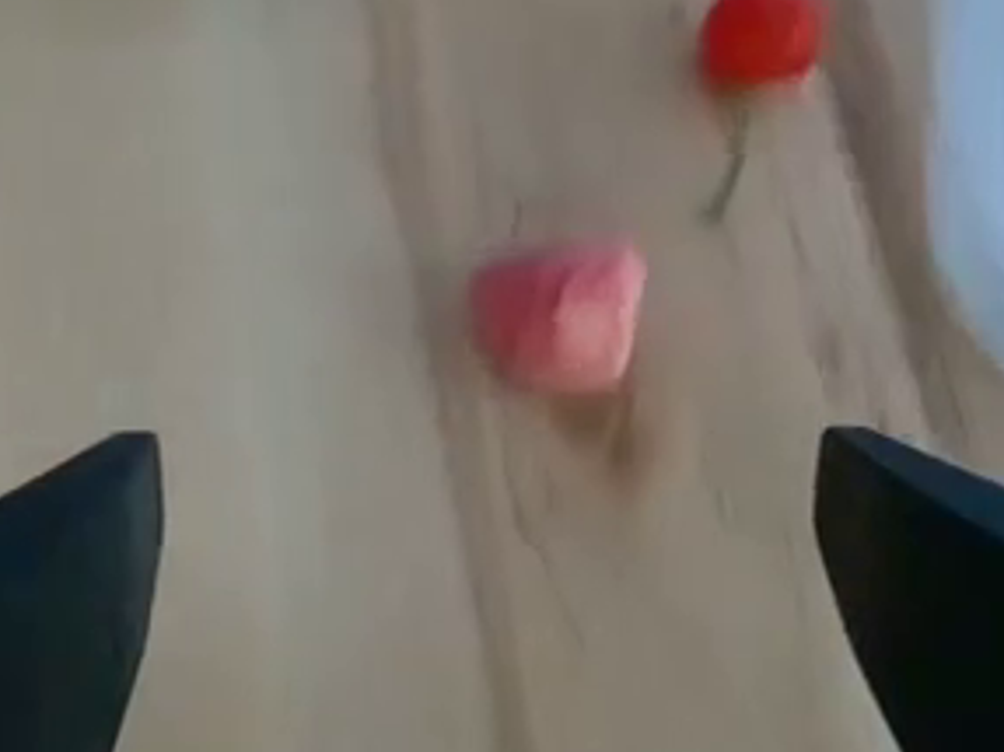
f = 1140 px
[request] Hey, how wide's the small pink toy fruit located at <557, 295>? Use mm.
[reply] 29 mm
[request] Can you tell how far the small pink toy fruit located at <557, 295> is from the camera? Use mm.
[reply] 198 mm
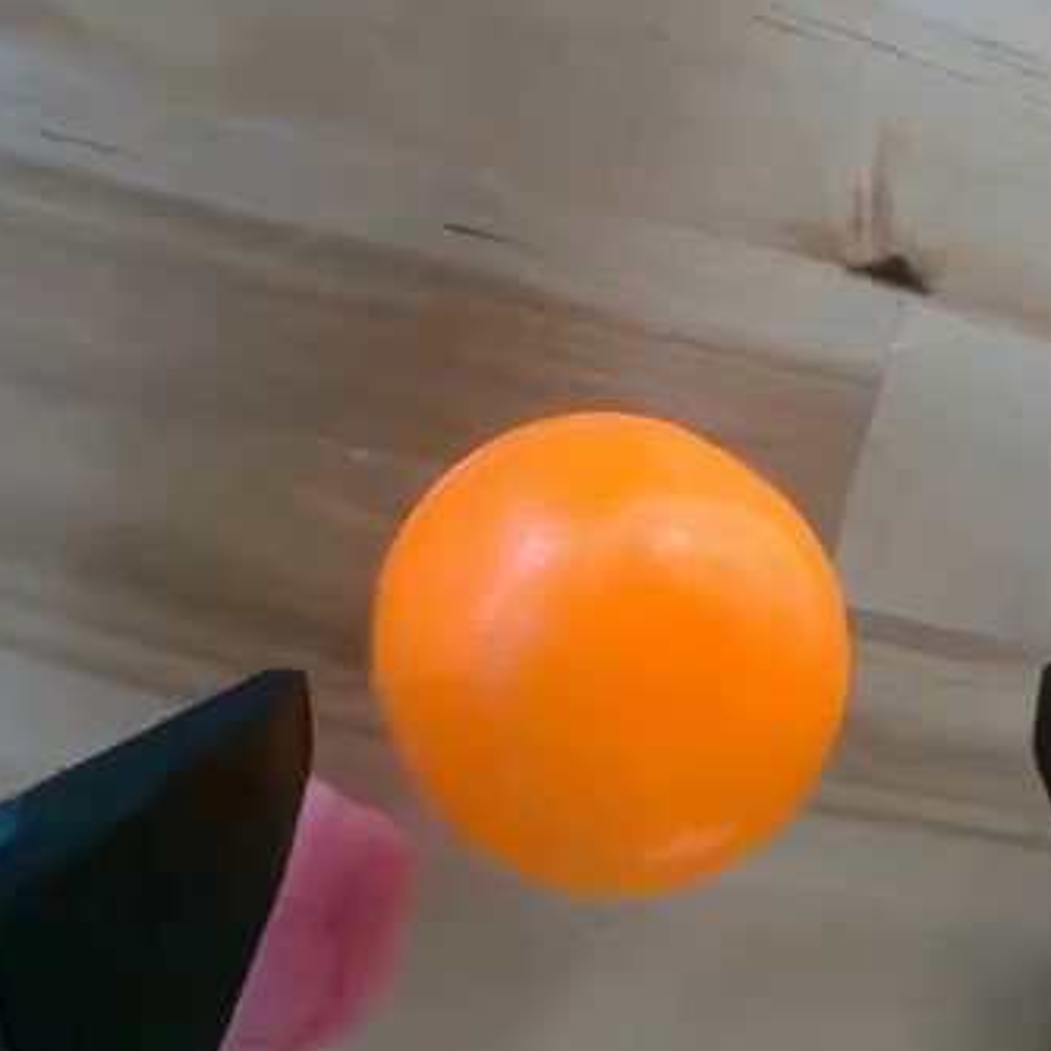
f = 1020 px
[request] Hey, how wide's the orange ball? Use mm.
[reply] 52 mm
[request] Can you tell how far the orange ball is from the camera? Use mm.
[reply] 98 mm
